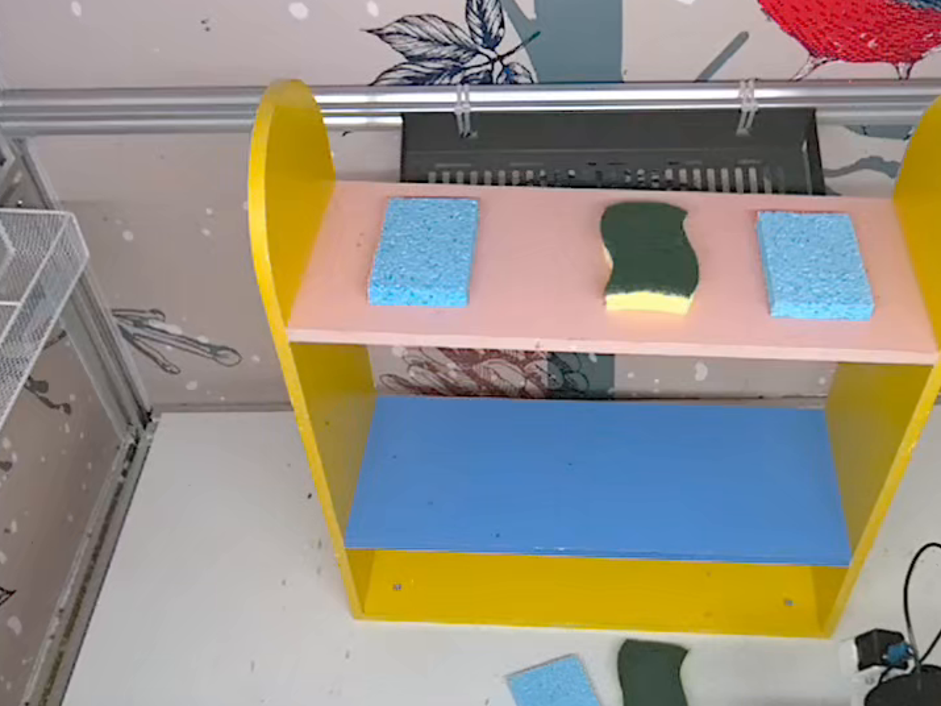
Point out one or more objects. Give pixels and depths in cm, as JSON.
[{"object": "yellow shelf unit", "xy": [650, 510], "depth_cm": 96.1}]
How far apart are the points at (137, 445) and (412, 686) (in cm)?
55.7
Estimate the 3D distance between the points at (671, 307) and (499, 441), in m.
0.310
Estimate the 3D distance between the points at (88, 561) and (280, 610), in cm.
27.5
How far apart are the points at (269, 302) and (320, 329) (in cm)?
4.3
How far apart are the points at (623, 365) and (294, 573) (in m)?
0.487
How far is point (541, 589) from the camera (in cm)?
103.9
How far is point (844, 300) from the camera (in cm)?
72.2
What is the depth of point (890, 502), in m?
0.844
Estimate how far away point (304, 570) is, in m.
1.079
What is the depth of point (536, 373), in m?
1.250
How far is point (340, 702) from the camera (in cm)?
97.2
